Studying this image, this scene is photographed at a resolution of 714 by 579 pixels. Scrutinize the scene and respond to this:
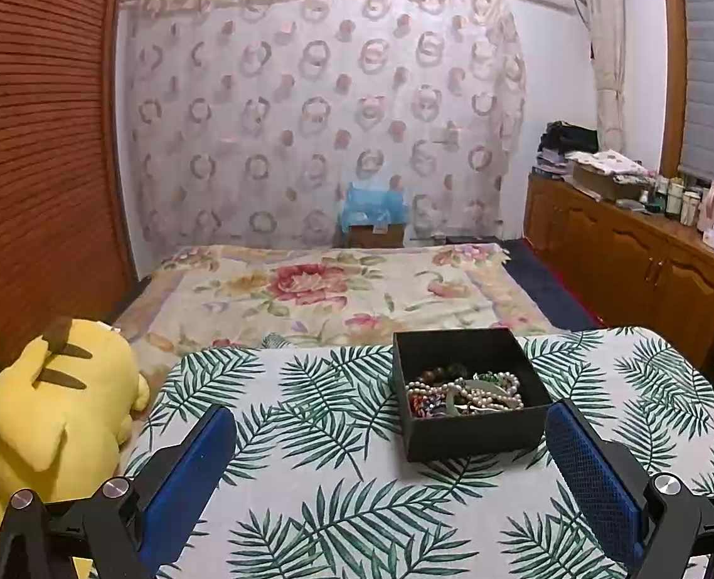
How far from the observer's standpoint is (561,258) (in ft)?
6.262

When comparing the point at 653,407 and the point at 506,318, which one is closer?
the point at 653,407

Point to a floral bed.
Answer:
(323, 290)

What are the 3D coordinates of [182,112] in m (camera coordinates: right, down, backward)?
(-0.983, -0.975, -1.826)

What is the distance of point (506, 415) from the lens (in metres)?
0.284

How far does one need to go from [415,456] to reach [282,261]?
3.938 ft

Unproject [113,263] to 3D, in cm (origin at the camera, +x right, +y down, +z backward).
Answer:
(-81.8, -8.9, -110.4)

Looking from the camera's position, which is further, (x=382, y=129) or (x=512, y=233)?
(x=512, y=233)

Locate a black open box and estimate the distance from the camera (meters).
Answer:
(470, 393), 0.346 meters

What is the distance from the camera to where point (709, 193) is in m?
1.045

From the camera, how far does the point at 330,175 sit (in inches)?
82.65

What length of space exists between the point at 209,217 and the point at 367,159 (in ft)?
3.162

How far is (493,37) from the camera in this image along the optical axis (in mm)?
1784

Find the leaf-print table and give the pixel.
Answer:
(329, 547)

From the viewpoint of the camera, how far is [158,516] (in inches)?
2.52

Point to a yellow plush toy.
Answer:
(53,422)

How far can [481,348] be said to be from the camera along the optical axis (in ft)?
1.306

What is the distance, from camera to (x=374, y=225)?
2.037m

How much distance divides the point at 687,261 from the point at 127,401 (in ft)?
5.691

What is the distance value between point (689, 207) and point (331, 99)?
1.882 metres
